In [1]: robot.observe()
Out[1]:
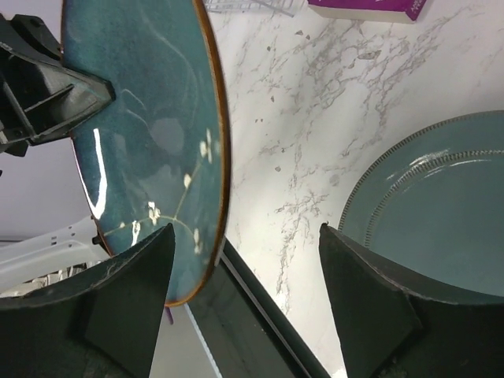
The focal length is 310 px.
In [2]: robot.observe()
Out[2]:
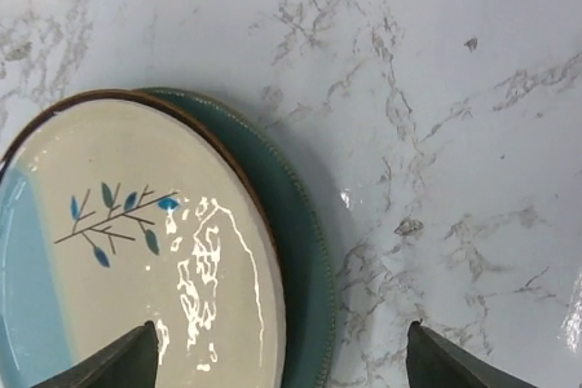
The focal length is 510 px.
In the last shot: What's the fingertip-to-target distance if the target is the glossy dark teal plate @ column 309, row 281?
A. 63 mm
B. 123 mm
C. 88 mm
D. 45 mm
C
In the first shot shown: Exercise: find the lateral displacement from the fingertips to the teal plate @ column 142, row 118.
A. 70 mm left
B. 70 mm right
A
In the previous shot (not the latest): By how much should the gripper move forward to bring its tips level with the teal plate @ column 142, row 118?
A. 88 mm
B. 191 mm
A
